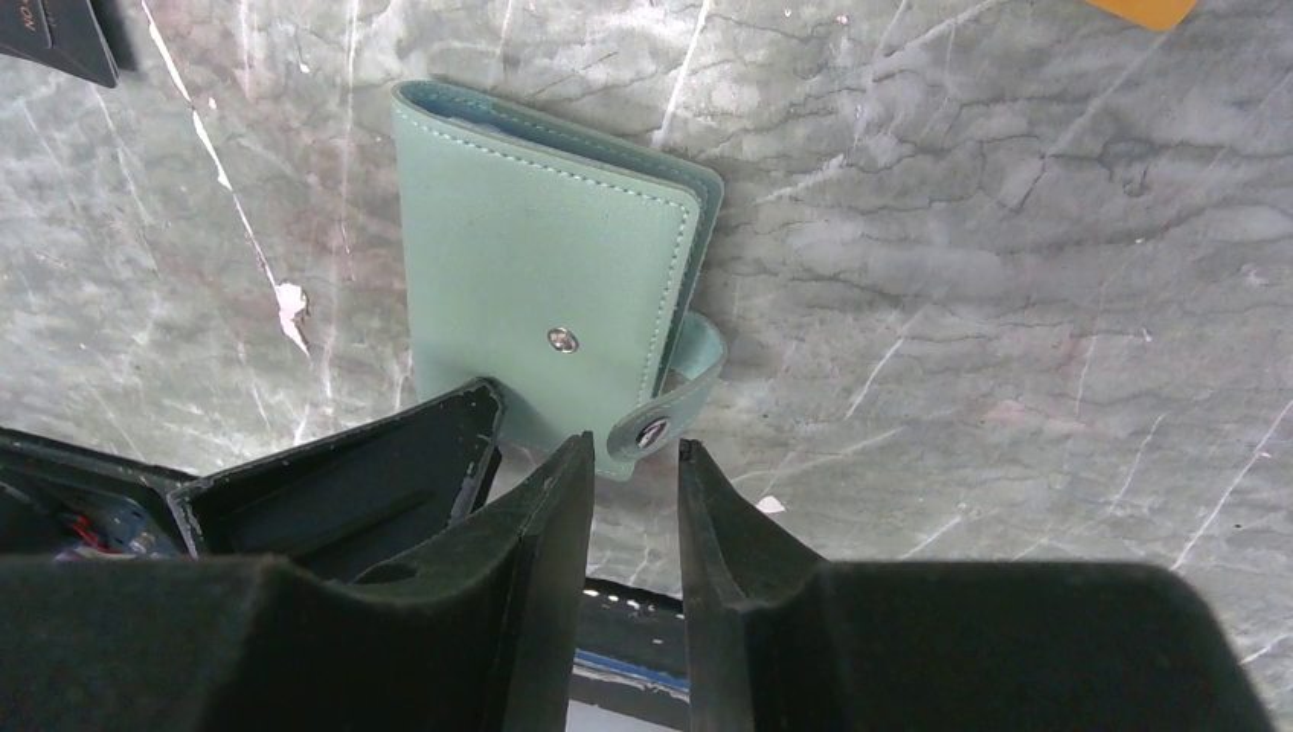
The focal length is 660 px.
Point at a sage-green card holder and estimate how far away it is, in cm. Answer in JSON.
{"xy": [558, 220], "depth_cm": 14.9}
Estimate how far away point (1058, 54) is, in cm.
12.0
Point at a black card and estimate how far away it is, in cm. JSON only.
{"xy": [51, 34], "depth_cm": 17.1}
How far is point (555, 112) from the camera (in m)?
0.15
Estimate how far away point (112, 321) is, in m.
0.26
